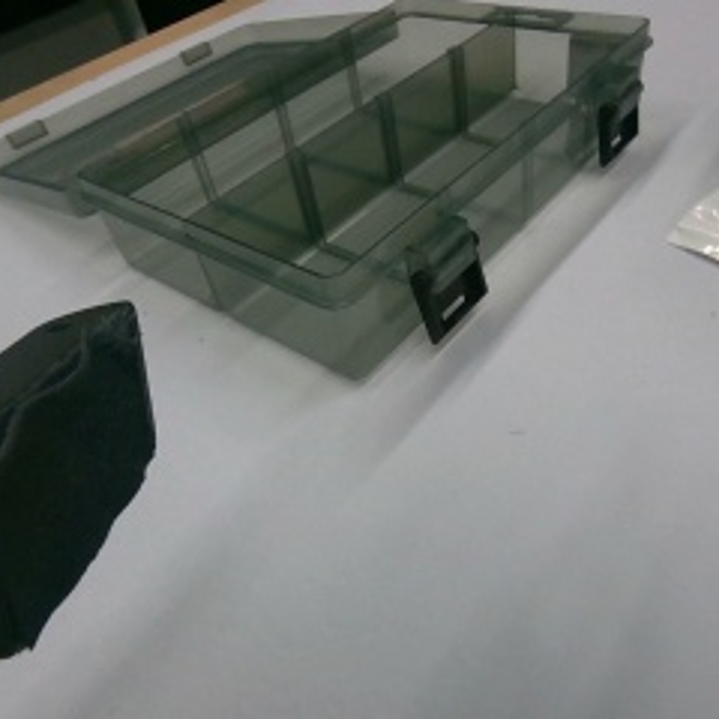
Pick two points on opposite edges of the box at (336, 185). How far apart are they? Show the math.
True size ≈ 21.9 cm
Edges: (144, 275), (649, 39)
Size in pixels = √((649 − 144)² + (275 − 39)²) = 557 px
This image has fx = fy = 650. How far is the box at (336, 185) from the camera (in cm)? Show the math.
Distance = focal length × true size / size in pixels = 650 × 21.9 / 557 = 25.6 cm
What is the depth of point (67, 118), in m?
0.355
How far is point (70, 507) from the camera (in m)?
0.074
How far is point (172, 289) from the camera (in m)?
0.243
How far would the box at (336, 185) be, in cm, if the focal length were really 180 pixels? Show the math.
Distance = focal length × true size / size in pixels = 180 × 21.9 / 557 = 7.1 cm
